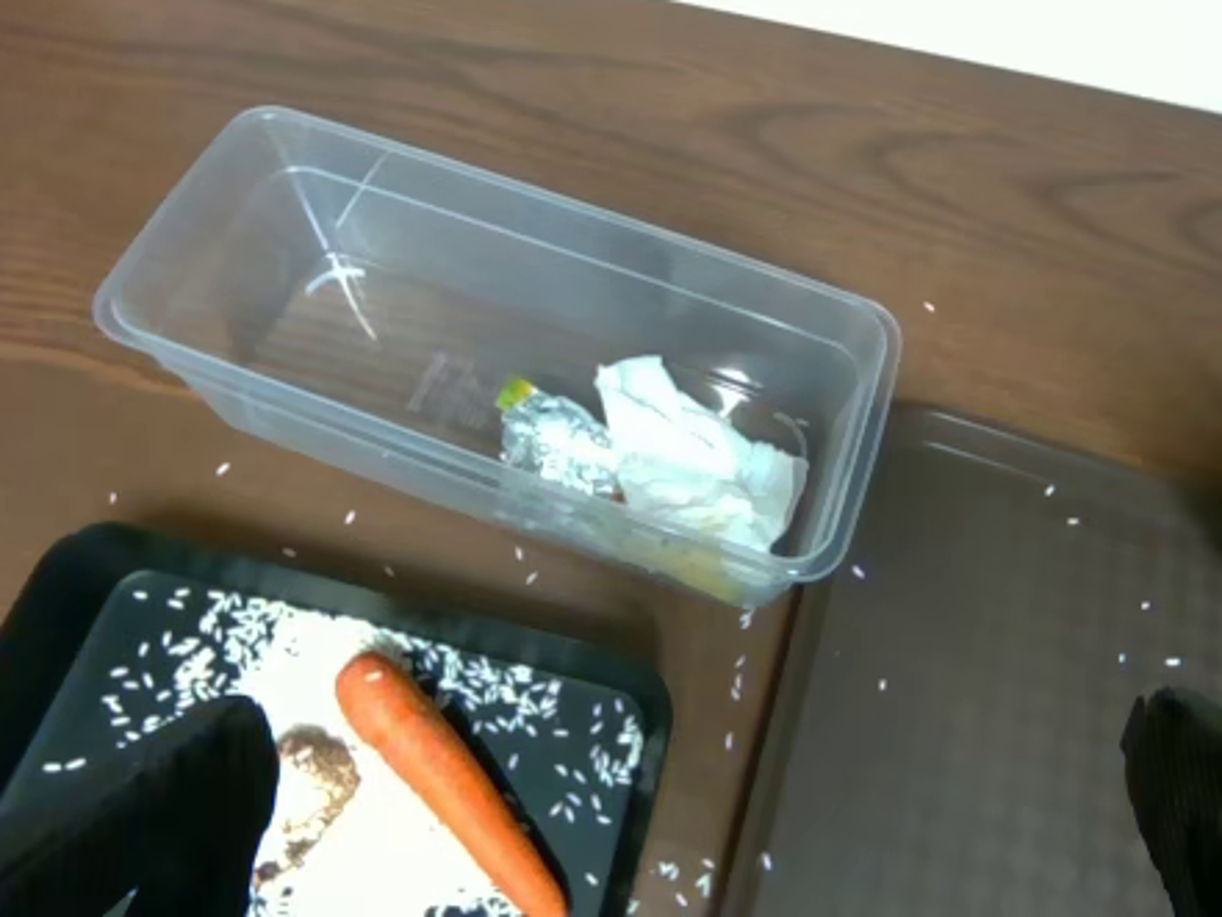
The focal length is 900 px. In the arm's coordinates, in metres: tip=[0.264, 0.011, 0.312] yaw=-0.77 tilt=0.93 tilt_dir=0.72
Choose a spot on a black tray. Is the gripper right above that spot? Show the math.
Black tray: at (23, 721)
Spot straight below the gripper: (615, 842)
Error right in the image ≈ -0.247 m
Error up in the image ≈ 0.041 m
Image right, in the arm's axes = (cos(yaw), sin(yaw)) = (cos(-0.77), sin(-0.77)) = (0.718, -0.696)
Image up, in the arm's axes = (-sin(yaw), cos(yaw)) = (0.696, 0.718)
Move = error right × image right + error up × image up = -0.247 × (0.718, -0.696) + 0.041 × (0.696, 0.718) = (-0.149, 0.201) m
Target = tip + move = (0.264, 0.011) + (-0.149, 0.201) = (0.115, 0.212) m
Distance to move = √((-0.149)² + 0.201²) = 0.250 m
Lined up (within 0.02 m)? 0.250 ≥ 0.02, so no
